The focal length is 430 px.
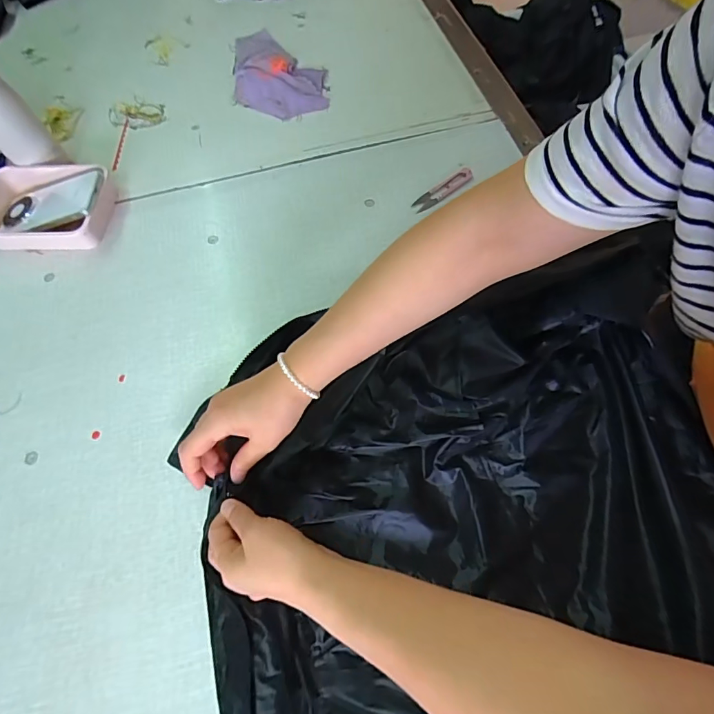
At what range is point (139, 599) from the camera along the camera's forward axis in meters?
0.43

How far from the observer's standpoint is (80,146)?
25.98 inches

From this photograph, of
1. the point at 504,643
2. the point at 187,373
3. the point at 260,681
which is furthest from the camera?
the point at 187,373

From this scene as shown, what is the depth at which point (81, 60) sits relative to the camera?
0.74m

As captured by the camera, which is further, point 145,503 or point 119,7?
point 119,7

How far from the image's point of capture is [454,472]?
1.457 feet

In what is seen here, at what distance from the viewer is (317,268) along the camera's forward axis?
0.55 meters

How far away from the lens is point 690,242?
0.791 feet

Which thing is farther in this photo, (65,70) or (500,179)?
(65,70)

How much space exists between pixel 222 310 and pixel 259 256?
0.290ft

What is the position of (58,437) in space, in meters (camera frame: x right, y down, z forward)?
(-0.330, 0.084, 0.487)

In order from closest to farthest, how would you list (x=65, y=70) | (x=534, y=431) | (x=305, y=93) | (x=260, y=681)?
1. (x=260, y=681)
2. (x=534, y=431)
3. (x=305, y=93)
4. (x=65, y=70)

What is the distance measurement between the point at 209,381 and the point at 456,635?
353 mm

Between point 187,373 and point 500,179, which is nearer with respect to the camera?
point 500,179

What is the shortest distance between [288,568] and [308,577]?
0.02 meters

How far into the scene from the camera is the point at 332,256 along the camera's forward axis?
1.835 ft

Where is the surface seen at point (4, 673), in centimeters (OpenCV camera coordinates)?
(-31.1, 27.5, 41.2)

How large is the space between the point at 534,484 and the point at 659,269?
28.5cm

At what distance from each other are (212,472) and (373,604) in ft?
0.61

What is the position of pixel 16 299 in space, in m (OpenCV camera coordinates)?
(-0.443, -0.078, 0.555)

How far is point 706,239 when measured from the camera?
0.770 ft

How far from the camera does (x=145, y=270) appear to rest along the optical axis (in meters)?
0.56

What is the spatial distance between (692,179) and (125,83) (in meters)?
0.85
